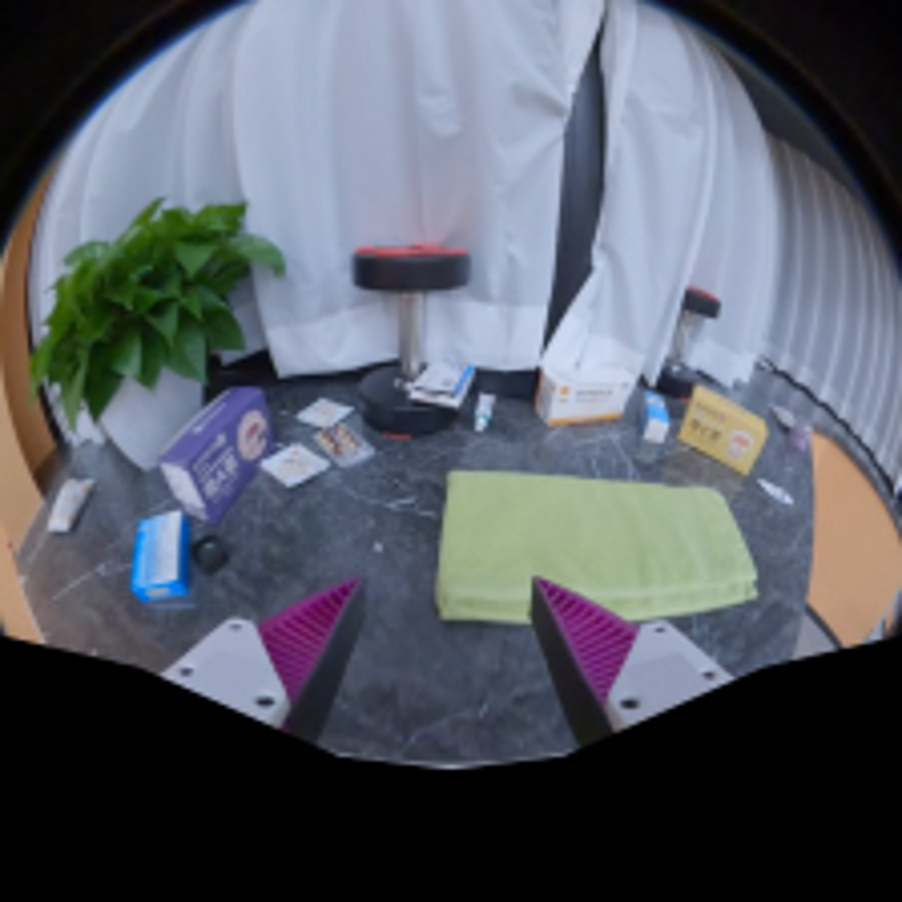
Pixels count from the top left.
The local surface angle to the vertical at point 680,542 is 89°.
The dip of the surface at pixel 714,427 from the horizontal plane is 87°.
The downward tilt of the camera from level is 36°.
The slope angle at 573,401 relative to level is 89°.
